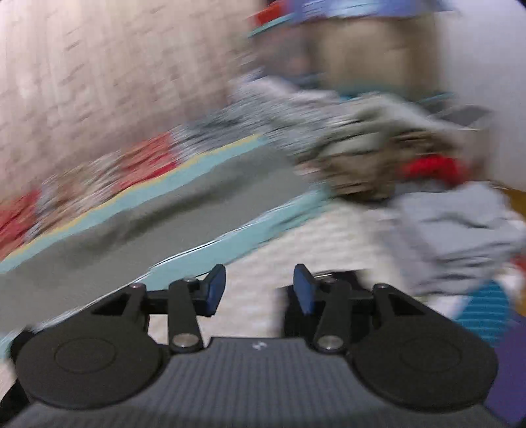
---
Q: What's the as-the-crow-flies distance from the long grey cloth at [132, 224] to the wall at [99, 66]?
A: ~924 mm
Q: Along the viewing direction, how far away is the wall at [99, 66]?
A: ~884 mm
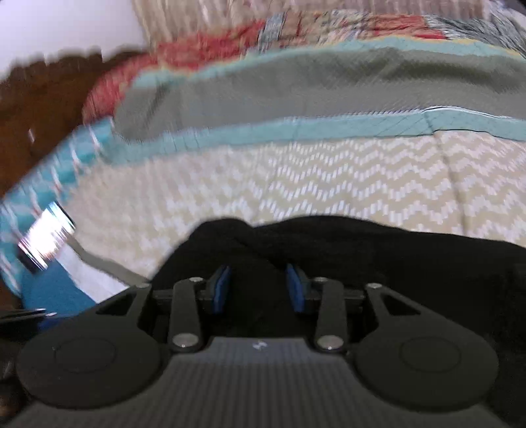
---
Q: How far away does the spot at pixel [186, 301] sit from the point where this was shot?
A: ~76 mm
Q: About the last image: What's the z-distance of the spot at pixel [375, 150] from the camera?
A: ~278 mm
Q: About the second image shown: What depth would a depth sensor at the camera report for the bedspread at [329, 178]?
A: ~269 mm
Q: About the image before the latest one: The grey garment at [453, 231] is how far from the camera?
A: ~300 mm
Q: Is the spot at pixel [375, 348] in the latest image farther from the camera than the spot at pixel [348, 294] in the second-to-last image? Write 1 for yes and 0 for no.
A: 0
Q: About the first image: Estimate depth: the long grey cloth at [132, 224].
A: ~603 mm
